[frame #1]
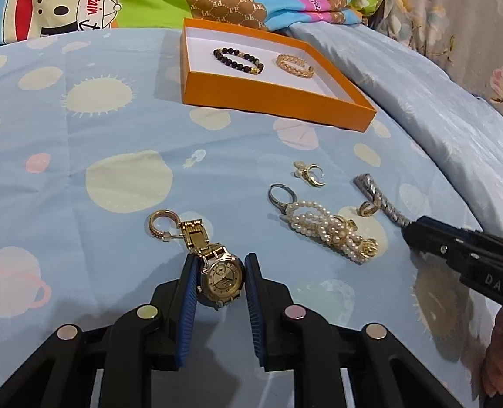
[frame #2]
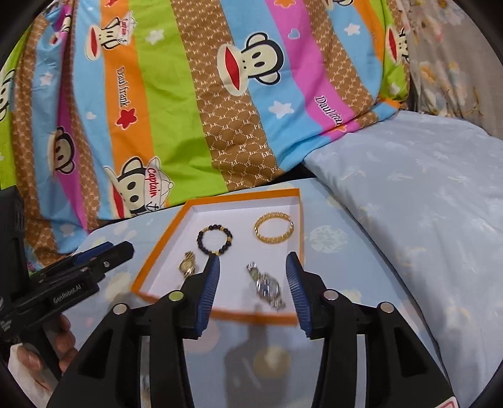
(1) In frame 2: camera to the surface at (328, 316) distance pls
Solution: 6.7 cm
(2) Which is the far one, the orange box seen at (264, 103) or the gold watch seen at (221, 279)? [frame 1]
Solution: the orange box
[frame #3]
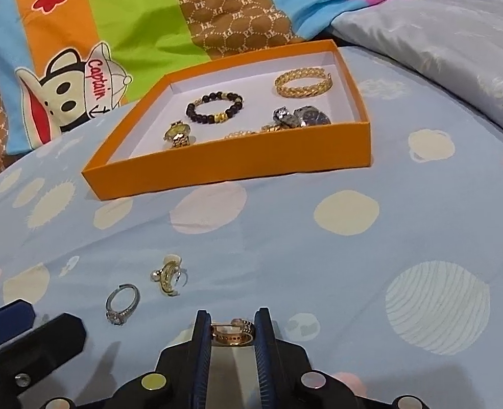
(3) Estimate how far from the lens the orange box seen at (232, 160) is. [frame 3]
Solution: 19.7 cm
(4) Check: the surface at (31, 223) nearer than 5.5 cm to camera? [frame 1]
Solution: no
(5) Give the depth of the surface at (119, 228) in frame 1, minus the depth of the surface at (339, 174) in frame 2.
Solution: -16.5 cm
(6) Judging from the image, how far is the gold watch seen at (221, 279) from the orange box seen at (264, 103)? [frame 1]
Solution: 17.2 cm
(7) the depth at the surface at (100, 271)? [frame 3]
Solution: 17.7 cm
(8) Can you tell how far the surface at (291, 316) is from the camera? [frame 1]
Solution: 7.4 cm
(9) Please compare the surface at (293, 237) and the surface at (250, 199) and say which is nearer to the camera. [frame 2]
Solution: the surface at (293, 237)
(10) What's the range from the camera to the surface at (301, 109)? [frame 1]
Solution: 24.3 cm
